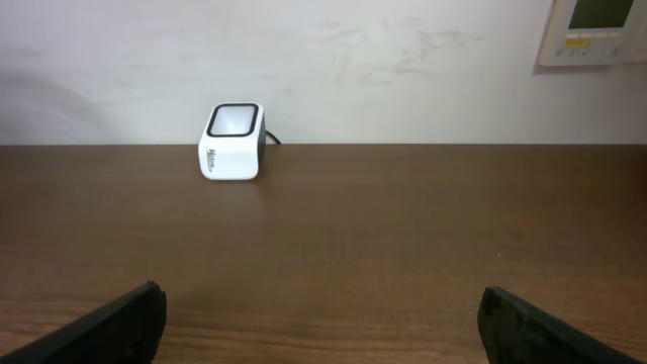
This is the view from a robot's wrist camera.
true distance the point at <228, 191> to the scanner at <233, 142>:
0.074 m
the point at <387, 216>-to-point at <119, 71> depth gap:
0.165 m
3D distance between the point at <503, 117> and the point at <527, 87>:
0.060 m
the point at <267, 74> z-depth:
0.574 m
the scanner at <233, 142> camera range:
0.486 m
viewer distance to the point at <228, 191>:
0.481 m
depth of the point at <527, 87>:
0.560 m
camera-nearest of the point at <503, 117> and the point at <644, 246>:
the point at <644, 246>
